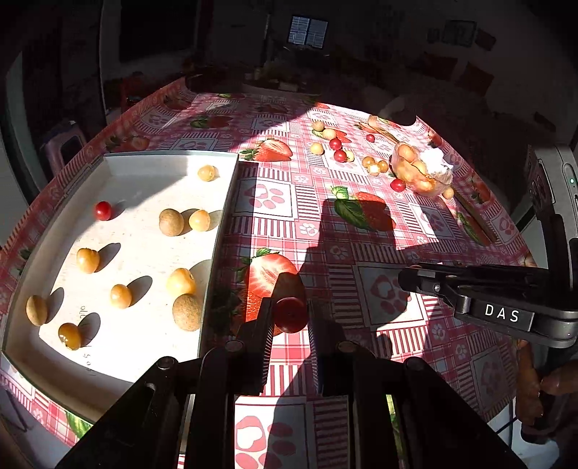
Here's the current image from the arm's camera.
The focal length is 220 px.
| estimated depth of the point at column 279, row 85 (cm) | 150.9 |
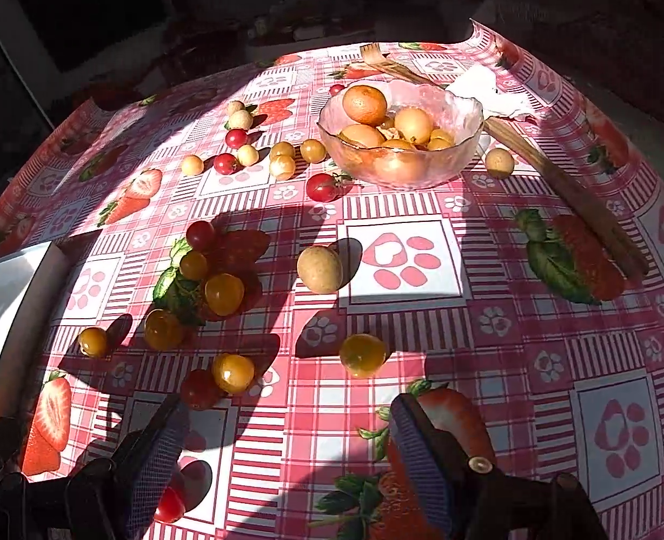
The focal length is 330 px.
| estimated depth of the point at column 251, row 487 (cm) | 13.0 |
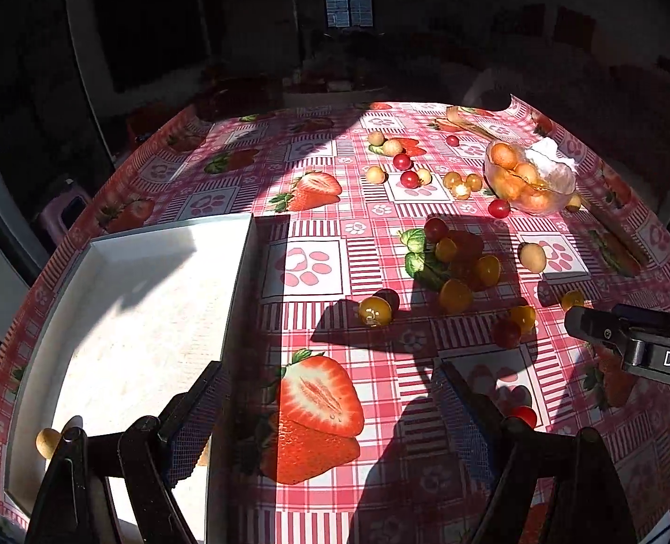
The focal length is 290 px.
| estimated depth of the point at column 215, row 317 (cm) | 21.0 |
